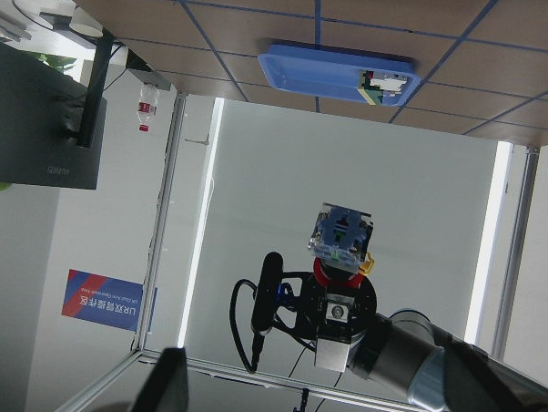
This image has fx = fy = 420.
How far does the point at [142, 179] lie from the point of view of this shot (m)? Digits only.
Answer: 2.645
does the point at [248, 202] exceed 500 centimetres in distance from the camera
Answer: No
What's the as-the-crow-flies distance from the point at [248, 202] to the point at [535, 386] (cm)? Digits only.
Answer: 210.3
